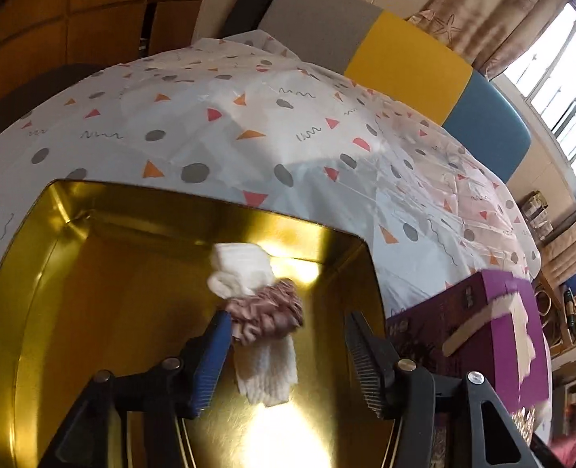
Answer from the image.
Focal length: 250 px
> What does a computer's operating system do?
It manages the computer's hardware and lets other programs run on it.
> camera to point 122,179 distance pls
About 8.5 inches
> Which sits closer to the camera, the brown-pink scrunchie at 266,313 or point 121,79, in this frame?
The brown-pink scrunchie at 266,313
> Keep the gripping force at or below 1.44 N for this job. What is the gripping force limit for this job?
1.44 N
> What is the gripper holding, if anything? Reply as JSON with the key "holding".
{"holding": null}
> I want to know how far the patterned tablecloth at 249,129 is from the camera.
About 12.3 inches
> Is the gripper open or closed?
It is open.
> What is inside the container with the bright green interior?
The container's interior is gold, not green, and it holds a soft white item with a brownish-pink bunched piece around it.
